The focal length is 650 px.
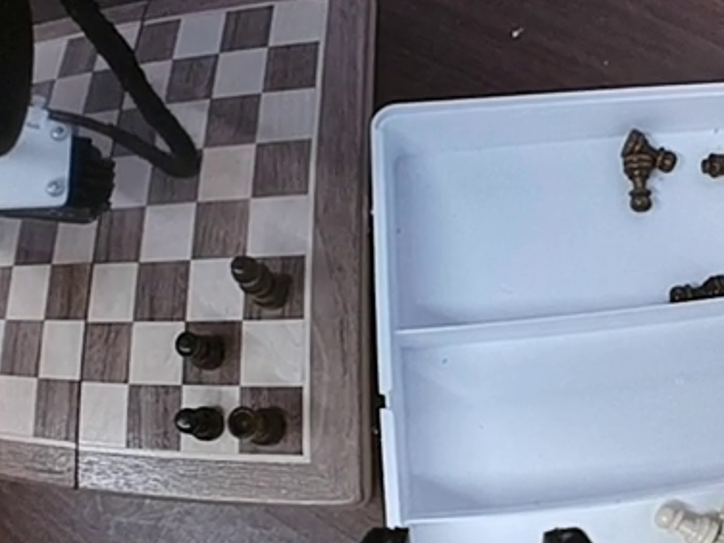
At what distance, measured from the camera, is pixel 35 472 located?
300mm

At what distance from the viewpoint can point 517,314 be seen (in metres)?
0.299

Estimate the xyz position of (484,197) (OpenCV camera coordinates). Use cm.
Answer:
(6.1, -3.7, 31.9)

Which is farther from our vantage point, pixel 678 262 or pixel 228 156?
pixel 228 156

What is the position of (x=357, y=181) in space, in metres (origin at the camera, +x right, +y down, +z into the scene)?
(-0.002, -0.043, 0.313)

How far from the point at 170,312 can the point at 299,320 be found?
6.6 centimetres

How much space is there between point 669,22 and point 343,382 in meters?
0.273

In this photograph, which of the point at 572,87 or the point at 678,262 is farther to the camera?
the point at 572,87

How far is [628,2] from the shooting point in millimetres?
342

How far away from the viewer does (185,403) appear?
0.296 meters

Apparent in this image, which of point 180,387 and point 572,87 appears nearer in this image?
point 180,387

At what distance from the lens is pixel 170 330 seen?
1.010 feet

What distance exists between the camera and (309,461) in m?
0.278

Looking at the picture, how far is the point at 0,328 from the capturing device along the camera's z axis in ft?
1.080

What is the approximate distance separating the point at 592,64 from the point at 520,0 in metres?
0.061

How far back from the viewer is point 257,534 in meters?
0.296

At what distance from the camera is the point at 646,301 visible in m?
0.288

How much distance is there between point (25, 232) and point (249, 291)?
0.162 m

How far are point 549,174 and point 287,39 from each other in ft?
0.530

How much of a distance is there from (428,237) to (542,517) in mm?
143

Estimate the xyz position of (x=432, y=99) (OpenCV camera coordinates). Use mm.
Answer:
(37, -94, 346)
